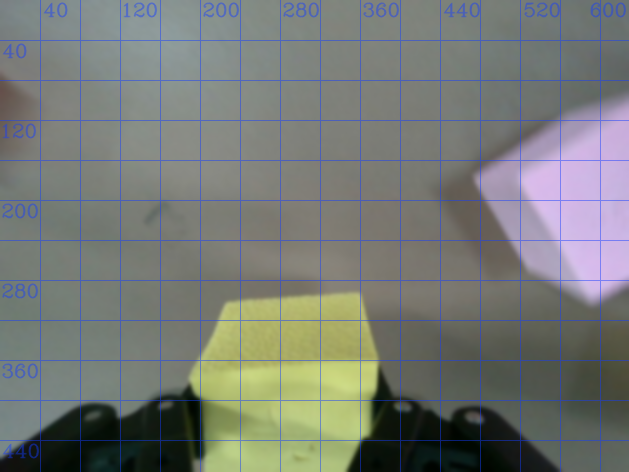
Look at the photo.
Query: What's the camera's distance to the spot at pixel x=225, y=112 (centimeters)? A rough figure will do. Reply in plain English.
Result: 22 cm, roughly.
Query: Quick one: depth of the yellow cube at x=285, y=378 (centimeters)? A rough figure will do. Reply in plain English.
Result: The yellow cube at x=285, y=378 sits about 12 cm away.
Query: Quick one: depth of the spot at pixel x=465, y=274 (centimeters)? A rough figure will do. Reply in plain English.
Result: About 22 cm.
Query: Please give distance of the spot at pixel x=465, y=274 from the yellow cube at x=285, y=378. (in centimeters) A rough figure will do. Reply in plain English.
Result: Roughly 14 cm in a straight line.
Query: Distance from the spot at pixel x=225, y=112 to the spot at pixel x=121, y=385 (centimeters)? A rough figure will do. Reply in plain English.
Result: They're about 19 cm apart.
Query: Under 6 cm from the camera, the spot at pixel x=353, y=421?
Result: no
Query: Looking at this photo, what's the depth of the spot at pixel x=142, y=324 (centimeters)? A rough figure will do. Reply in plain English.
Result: Estimated at 24 cm.
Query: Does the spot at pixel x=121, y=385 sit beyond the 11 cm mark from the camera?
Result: yes
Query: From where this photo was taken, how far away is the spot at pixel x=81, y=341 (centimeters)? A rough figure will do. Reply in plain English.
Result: Somewhere near 25 cm.
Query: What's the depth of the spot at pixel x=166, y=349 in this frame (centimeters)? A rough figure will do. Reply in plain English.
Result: 25 cm.
